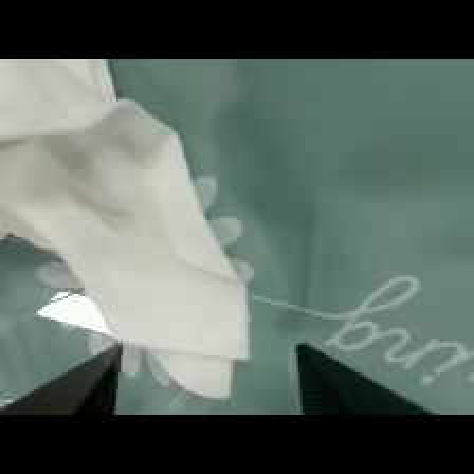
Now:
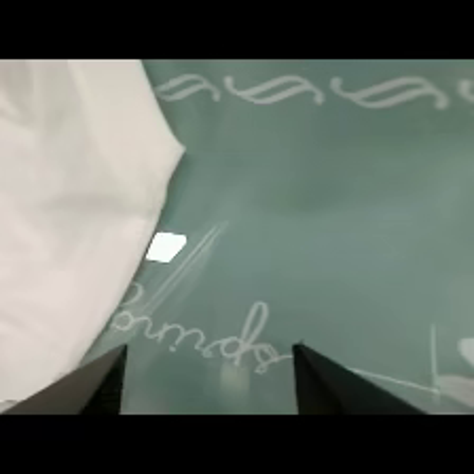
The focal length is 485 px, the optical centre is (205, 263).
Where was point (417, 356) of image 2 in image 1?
out of view
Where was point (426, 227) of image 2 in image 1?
out of view
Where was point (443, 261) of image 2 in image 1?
out of view
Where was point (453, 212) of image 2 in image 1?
out of view
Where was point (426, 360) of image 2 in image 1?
out of view
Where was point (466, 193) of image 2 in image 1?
out of view
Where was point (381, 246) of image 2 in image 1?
out of view
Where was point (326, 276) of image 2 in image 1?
out of view
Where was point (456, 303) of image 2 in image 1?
out of view
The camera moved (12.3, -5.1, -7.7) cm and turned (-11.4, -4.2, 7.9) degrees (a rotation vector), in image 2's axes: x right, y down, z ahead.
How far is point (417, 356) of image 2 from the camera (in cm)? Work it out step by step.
Same point in image 1: out of view, so can't triangulate
Estimated depth ≈ 20.4 cm
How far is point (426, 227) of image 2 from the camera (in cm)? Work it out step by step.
Same point in image 1: out of view, so can't triangulate
Estimated depth ≈ 17.2 cm
